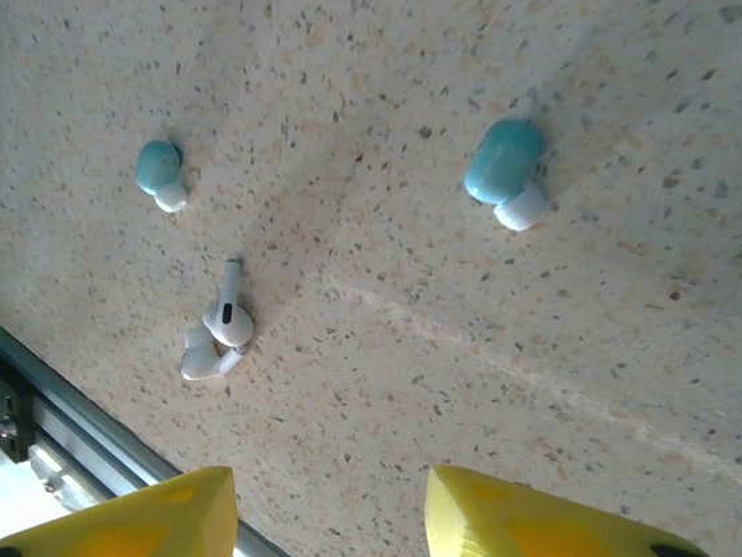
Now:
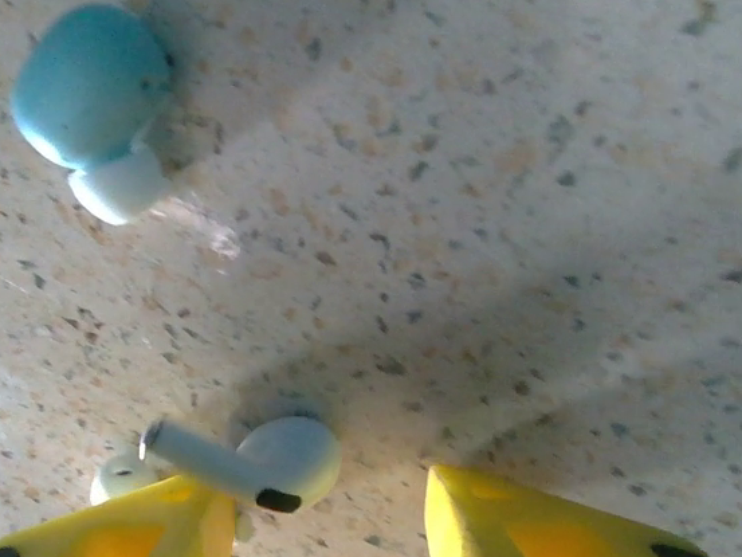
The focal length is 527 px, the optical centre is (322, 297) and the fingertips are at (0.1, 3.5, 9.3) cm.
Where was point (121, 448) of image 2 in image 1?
[193, 323]
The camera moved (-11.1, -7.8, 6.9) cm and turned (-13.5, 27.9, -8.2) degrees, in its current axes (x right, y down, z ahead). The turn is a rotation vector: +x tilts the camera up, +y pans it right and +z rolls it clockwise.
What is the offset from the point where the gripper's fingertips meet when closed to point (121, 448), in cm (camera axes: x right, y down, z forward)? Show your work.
Match in image 1: (193, 323)
Lens distortion: small
Without the rotation = (193, 323) rotated by (13.5, -27.9, 8.2) degrees = (-148, 136)
Disparity in y = 136 - 448 = -312 px
Pixels from centre = 136 - 297 = -161 px
Depth = (focal length * move down - pixels from centre * move ahead) / disparity = (527 * (-7.8) - (-161) * 6.9) / (-312) = (-4110.6 - (-1110.9)) / (-312) = -2999.7 / (-312) = 9.6 cm
Right of the camera = (x - centre x) * depth / focal length = (121 - 322) * 9.6 / 527 = -3.7 cm
Down from the camera = (y - centre y) * depth / focal length = (448 - 297) * 9.6 / 527 = 2.8 cm
From the fingertips = (right, down, depth) - fingertips = (-3.7, 2.8, 9.6) - (0.1, 3.5, 9.3) = (-3.8, -0.7, 0.3) cm
Between the fingers? maybe
